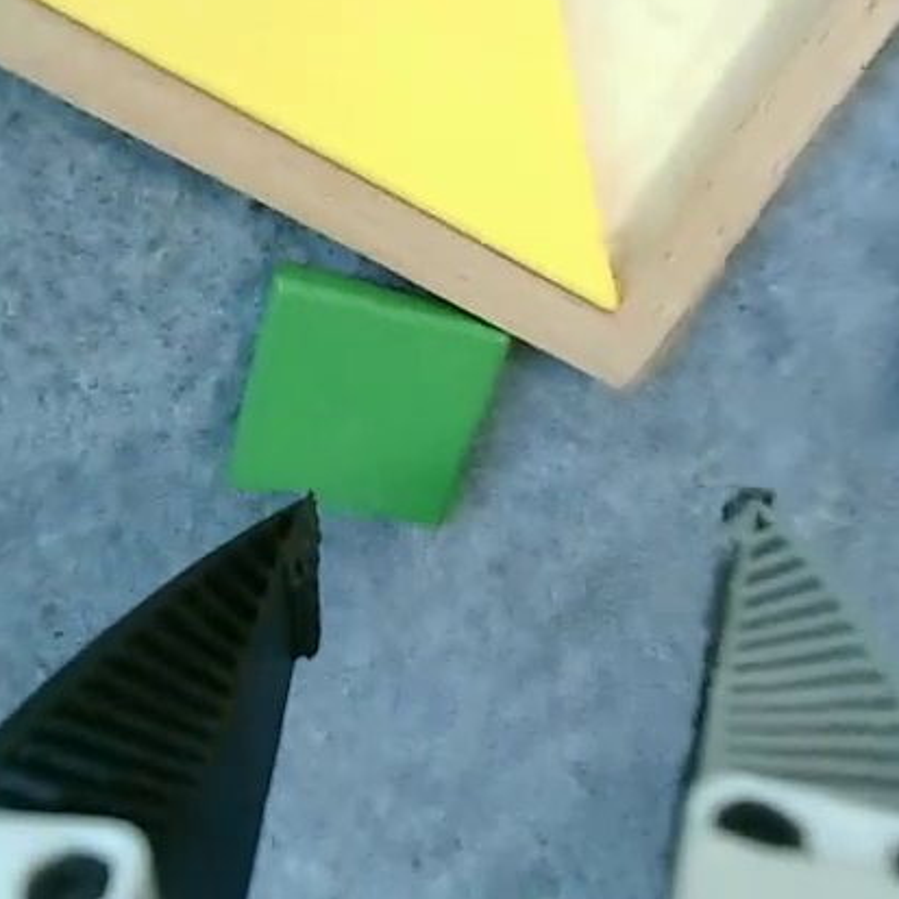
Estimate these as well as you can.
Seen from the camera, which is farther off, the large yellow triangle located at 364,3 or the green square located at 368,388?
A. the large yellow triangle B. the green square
B.
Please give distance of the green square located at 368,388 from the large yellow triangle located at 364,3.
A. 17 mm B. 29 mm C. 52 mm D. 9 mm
C.
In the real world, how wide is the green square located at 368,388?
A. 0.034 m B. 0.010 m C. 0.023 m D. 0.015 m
A.
